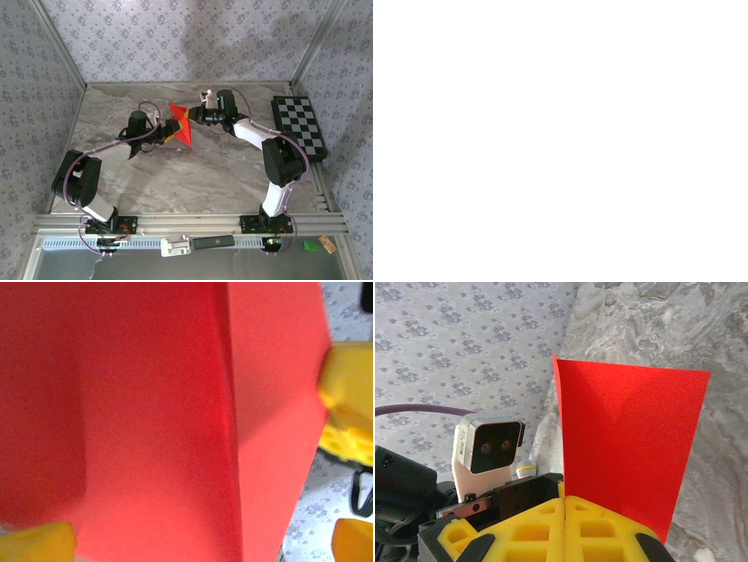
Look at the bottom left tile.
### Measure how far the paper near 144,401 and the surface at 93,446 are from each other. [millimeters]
24mm

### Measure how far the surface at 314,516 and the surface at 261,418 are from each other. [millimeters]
702mm

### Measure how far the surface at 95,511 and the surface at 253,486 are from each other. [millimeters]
57mm

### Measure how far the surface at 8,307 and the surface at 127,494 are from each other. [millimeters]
71mm

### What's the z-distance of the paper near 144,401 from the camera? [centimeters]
9.1cm

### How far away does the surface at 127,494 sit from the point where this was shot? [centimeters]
10.1cm

